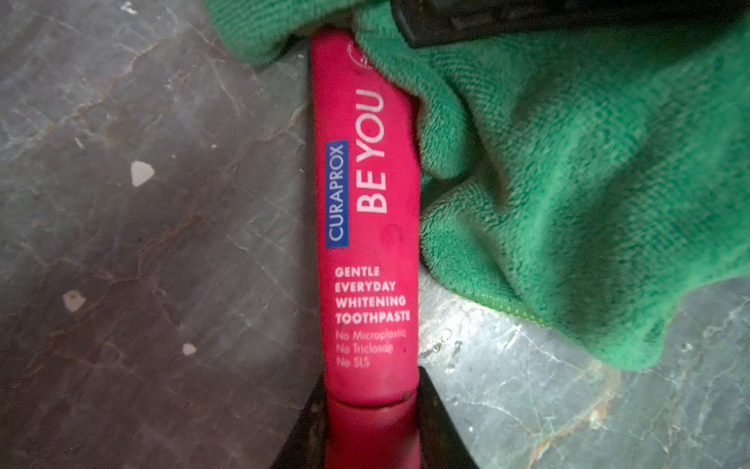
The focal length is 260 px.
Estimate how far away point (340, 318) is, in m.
0.073
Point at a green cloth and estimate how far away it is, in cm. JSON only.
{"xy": [584, 147], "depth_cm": 6.9}
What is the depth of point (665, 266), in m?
0.064
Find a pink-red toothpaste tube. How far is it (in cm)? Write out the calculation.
Pixel: (365, 113)
Edges: (317, 251), (418, 248)
Size in pixels = sqrt((418 - 317)^2 + (251 - 248)^2) = 101 px
Real size: about 3.1 cm
Distance from the camera = focal length * real size / size in pixels = 260 * 3.1 / 101 = 8.0 cm
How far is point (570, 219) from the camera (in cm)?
7.6
